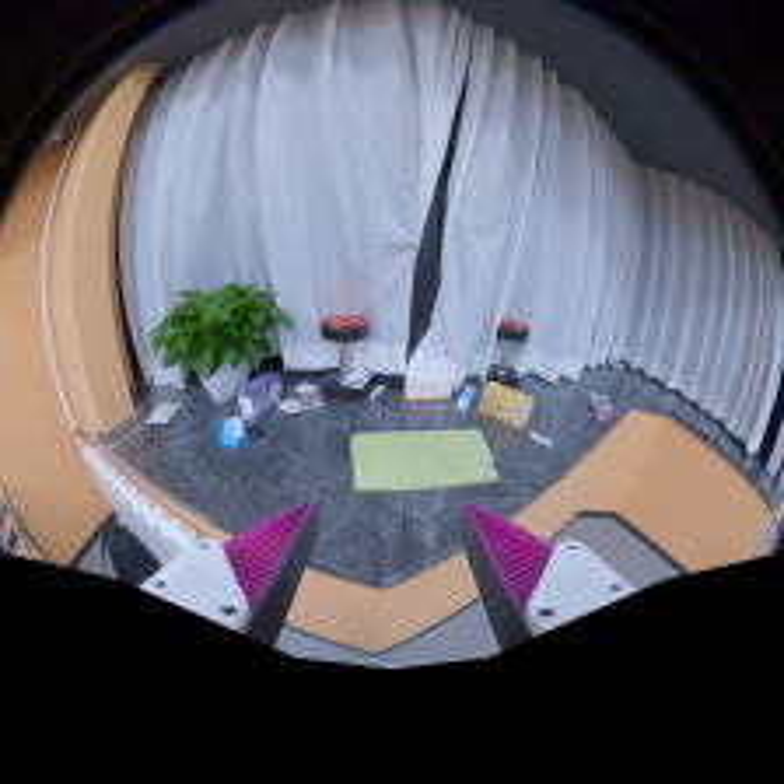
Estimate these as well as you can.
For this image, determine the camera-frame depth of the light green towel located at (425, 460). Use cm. 77.3 centimeters
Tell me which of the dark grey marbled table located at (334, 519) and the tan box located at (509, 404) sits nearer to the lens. the dark grey marbled table
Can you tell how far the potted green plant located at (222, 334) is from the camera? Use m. 0.788 meters
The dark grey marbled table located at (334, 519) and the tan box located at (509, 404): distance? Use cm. 66.0 centimeters
